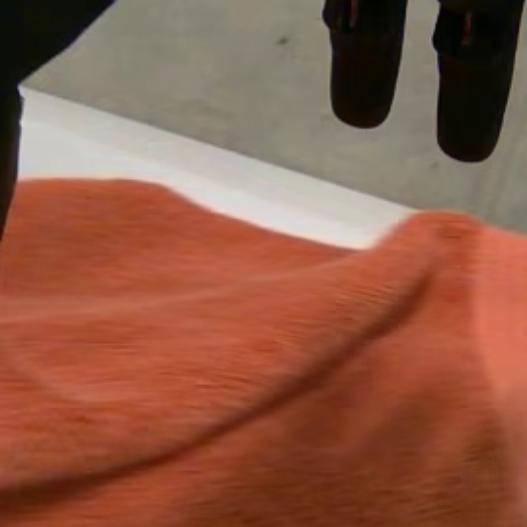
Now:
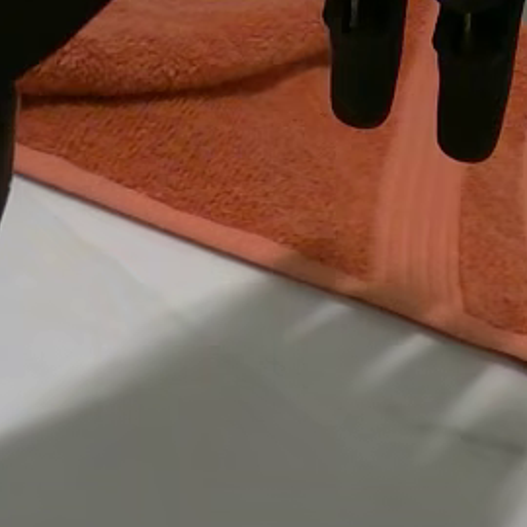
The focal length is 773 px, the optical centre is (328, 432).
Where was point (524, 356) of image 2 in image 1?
out of view
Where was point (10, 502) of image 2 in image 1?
out of view
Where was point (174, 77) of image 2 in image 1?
[237, 404]
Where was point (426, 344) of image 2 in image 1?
out of view
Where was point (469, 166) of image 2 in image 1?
out of view
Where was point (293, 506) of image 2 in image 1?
out of view
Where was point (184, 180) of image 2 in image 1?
out of view
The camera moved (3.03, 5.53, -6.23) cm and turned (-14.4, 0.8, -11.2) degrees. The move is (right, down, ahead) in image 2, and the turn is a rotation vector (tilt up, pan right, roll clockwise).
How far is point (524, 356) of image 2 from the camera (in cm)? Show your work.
In image 1: out of view, so can't triangulate
Depth ≈ 22.7 cm
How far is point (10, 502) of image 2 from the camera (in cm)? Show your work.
In image 1: out of view, so can't triangulate
Depth ≈ 13.8 cm
